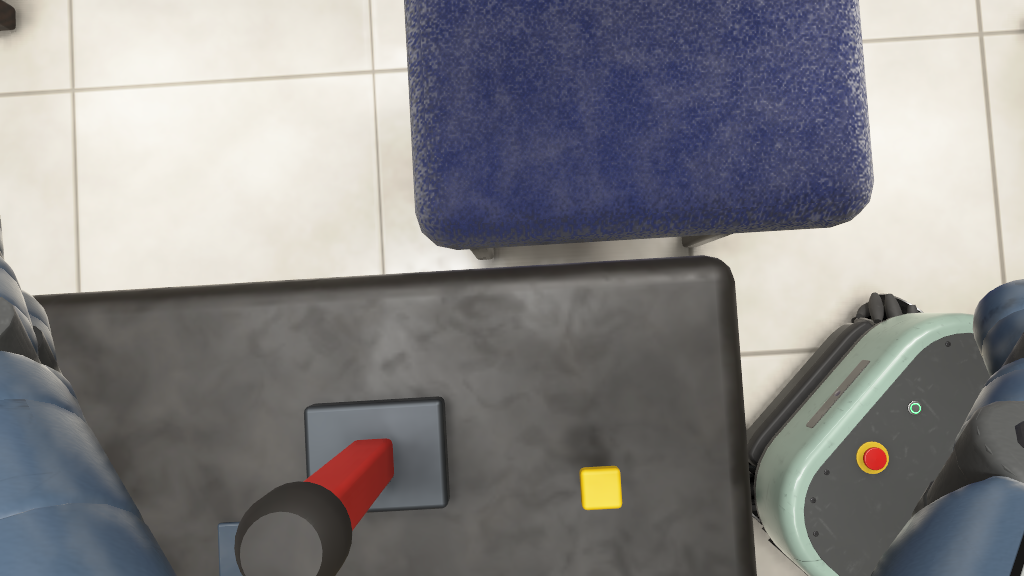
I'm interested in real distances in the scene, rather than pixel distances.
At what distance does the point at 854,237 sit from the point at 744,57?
0.702 m

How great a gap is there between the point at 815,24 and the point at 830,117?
0.099m

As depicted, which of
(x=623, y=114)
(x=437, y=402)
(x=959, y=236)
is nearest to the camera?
(x=437, y=402)

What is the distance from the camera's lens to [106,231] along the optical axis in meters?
1.174

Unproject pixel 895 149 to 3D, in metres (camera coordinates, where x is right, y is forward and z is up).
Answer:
(0.750, 1.166, 0.271)

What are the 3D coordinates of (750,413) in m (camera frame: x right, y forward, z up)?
(0.459, 1.148, -0.242)

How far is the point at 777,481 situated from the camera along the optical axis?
0.920 m

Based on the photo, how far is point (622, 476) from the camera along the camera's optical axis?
396 millimetres

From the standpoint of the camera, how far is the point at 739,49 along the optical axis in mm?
620

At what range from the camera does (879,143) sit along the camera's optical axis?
116.7cm

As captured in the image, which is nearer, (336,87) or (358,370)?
(358,370)

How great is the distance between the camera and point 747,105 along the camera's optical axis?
0.617 metres

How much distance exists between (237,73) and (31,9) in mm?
437

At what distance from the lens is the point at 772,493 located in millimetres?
928

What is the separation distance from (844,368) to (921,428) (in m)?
0.134

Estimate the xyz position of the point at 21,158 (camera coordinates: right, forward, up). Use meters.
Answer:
(-0.972, 1.182, 0.257)

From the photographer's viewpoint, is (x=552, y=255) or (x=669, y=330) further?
(x=552, y=255)

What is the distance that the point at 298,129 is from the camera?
117.9cm

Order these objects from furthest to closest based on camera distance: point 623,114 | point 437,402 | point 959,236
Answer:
1. point 959,236
2. point 623,114
3. point 437,402

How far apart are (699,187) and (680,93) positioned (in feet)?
0.328

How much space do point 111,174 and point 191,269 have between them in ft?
0.817

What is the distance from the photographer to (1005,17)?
3.854 feet

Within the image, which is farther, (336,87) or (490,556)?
(336,87)
